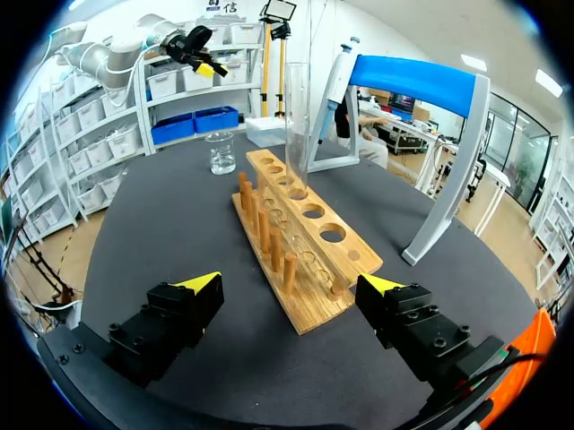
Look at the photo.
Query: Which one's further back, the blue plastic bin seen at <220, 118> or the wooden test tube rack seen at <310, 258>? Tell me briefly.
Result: Farther: the blue plastic bin
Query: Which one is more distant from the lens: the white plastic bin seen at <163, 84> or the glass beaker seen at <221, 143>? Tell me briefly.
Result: That would be the white plastic bin.
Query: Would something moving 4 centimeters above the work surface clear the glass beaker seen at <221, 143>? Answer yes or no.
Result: no
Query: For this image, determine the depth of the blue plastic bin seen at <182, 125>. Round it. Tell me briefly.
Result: Approximately 136 centimeters.
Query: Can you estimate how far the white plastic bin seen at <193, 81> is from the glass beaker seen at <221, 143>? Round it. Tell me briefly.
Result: Estimated: 143 centimeters.
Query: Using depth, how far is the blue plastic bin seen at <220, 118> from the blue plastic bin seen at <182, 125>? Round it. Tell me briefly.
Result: It's about 35 centimeters.
